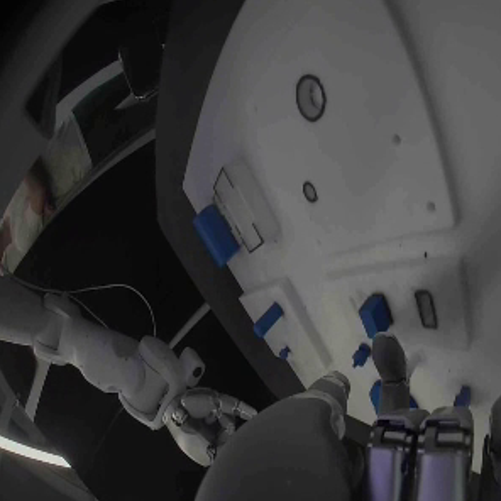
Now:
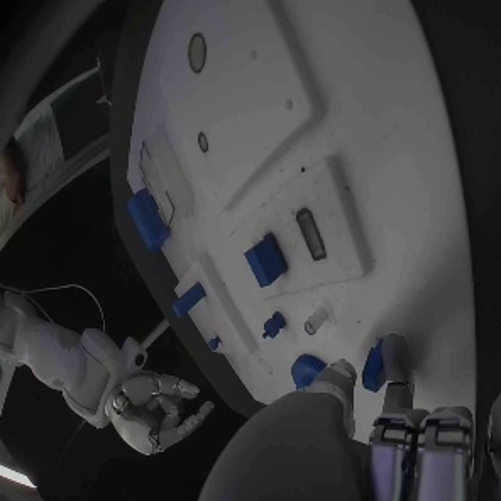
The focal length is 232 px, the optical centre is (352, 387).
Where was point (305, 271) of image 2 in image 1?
[412, 331]
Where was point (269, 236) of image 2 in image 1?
[380, 296]
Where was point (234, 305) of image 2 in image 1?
[313, 327]
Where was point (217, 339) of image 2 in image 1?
[287, 349]
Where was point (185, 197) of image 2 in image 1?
[272, 229]
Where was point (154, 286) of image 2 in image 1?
[204, 286]
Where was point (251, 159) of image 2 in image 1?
[373, 231]
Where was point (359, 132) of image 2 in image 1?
[486, 249]
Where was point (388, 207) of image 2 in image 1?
[496, 308]
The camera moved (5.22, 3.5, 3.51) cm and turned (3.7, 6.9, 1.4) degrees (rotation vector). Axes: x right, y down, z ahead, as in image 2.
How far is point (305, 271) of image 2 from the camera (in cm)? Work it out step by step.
Match in image 1: (412, 331)
Lens distortion: too large to triangulate
Depth ≈ 13.6 cm
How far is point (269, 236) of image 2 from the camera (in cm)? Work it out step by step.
Match in image 1: (380, 296)
Lens distortion: too large to triangulate
Depth ≈ 12.9 cm
